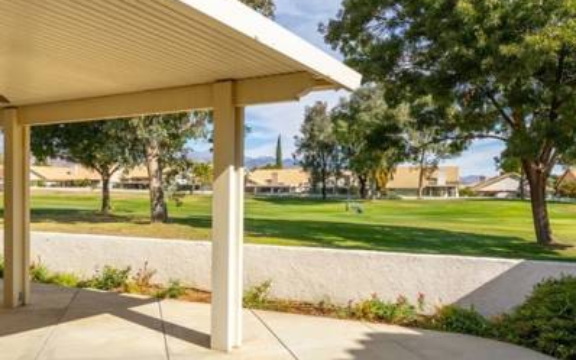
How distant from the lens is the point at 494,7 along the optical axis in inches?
371

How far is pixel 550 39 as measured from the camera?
9045mm

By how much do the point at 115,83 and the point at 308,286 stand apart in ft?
12.1

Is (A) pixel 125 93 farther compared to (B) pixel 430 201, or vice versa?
(B) pixel 430 201

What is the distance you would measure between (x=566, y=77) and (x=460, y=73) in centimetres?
224

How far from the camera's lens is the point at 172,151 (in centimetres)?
1588

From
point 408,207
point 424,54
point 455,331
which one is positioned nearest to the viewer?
point 455,331

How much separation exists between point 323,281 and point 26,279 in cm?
410

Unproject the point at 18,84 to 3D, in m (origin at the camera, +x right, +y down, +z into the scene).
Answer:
(-3.06, -1.08, 5.59)

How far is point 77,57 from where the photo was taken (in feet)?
14.5

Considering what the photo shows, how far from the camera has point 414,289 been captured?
6.49 meters

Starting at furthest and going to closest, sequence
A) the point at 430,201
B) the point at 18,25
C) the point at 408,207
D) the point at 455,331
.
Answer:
the point at 430,201 > the point at 408,207 > the point at 455,331 > the point at 18,25

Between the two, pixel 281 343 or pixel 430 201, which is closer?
pixel 281 343

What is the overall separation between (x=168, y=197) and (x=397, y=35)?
10.6 meters

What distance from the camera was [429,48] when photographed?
11.3 m

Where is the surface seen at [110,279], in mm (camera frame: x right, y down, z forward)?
(-2858, 1613, 7902)

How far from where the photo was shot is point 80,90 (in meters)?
5.81

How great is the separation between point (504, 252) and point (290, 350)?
28.1 ft

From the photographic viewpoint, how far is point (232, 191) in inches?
202

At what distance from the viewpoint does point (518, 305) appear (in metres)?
5.88

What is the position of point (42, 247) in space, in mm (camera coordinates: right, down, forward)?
(-4324, 1205, 8634)

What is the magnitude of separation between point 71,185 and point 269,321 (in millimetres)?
69815

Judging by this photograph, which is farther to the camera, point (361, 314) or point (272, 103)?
point (361, 314)
